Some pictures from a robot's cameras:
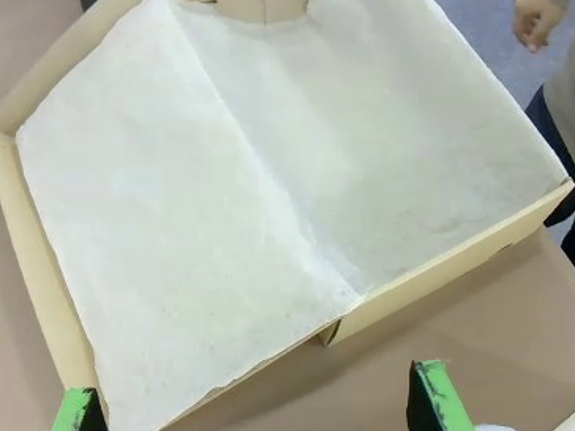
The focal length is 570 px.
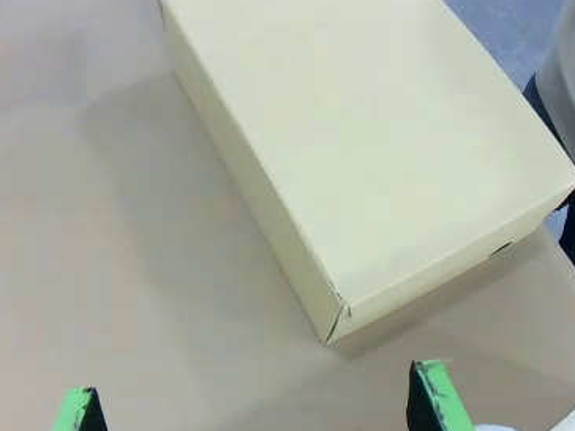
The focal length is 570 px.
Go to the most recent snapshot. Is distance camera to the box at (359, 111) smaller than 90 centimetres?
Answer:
yes
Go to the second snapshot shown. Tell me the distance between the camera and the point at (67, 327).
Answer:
approx. 46.1 centimetres
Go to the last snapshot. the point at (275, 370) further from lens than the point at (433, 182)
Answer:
yes
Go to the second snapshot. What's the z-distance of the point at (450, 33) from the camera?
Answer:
approx. 45.6 centimetres
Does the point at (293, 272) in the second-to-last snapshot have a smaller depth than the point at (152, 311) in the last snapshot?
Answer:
yes
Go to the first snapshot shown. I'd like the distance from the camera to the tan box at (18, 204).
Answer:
approx. 47.3 centimetres
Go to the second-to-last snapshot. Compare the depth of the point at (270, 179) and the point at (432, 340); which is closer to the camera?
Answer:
the point at (270, 179)
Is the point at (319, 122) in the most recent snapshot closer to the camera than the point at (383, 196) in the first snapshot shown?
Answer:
yes
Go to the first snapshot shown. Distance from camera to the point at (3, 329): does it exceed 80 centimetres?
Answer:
no
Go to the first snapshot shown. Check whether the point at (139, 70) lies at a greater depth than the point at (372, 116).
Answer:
no
